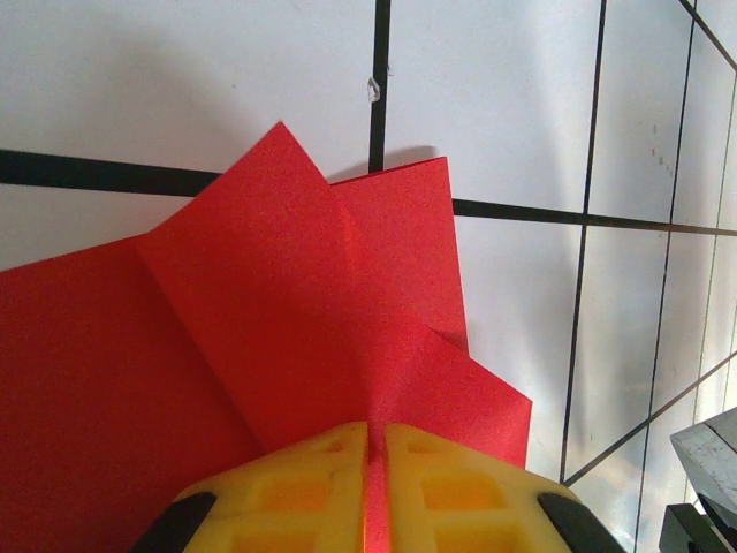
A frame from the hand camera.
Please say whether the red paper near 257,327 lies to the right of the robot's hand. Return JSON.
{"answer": false}
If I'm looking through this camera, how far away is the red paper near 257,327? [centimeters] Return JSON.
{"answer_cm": 7.5}
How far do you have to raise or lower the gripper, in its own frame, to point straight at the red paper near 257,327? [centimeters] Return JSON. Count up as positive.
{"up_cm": 3.2}
